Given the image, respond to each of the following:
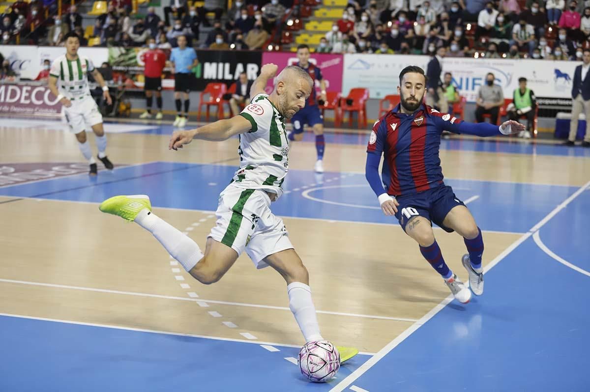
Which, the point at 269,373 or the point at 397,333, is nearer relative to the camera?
the point at 269,373

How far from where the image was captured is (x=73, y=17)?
3009cm

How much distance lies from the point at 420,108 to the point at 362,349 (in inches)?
91.3

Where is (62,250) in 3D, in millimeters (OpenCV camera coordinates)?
(-2263, 529, 7766)

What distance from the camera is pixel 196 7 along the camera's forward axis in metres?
28.0

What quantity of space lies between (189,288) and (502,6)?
2044cm

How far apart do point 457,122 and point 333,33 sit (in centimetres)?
1895

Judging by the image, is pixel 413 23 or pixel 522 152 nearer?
pixel 522 152

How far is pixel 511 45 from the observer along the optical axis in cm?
2277

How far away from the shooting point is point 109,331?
211 inches

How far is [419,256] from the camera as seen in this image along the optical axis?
8.10m

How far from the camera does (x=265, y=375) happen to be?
4.63 meters

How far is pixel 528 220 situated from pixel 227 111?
1633 cm

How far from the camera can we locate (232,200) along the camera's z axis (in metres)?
4.95

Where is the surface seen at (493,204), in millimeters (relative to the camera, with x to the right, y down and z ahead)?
(2801, 121, 11258)

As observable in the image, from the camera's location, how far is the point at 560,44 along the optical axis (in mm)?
22531

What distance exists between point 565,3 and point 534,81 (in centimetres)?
348

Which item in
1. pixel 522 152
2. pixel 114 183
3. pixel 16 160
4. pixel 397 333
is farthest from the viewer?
pixel 522 152

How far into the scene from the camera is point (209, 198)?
36.9ft

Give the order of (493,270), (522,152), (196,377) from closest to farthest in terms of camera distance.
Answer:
1. (196,377)
2. (493,270)
3. (522,152)

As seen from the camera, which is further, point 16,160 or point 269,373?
point 16,160

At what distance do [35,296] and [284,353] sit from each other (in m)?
2.26

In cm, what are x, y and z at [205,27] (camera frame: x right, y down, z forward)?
(-315, -597, 2817)
